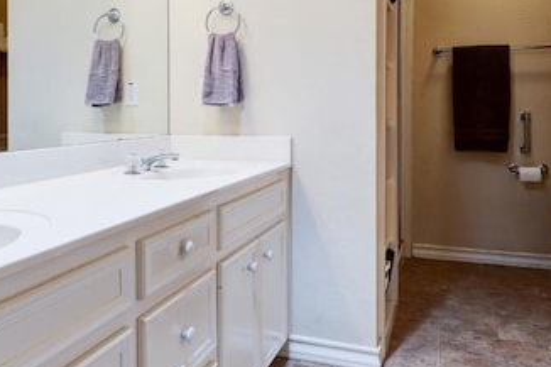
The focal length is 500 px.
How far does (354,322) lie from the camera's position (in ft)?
6.68

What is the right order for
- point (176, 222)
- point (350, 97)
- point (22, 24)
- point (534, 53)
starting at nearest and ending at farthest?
point (176, 222)
point (22, 24)
point (350, 97)
point (534, 53)

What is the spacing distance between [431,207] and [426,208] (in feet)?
0.12

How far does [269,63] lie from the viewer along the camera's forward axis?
197 cm

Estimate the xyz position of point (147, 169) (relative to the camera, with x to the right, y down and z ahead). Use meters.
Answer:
(-0.45, -0.05, 1.78)

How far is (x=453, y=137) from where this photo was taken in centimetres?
327

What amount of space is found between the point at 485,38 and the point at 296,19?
1780 millimetres

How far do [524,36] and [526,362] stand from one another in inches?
77.2

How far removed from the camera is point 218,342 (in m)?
1.48

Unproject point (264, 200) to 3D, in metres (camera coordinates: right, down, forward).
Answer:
(-0.04, 0.05, 1.77)

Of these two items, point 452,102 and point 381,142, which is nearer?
point 381,142

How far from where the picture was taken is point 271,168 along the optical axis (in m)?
1.83

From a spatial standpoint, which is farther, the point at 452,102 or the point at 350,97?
the point at 452,102

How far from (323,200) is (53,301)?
1275 mm

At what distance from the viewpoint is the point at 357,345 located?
6.69 ft

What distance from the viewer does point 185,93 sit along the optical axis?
6.95ft

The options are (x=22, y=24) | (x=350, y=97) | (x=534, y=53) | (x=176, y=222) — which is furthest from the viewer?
(x=534, y=53)

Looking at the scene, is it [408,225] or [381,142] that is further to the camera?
[408,225]

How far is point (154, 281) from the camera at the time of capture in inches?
45.1

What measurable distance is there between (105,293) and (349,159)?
1166 mm

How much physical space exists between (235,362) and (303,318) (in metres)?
0.56

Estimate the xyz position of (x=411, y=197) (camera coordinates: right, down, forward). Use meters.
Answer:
(0.91, 0.08, 3.42)

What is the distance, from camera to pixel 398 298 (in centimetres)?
275
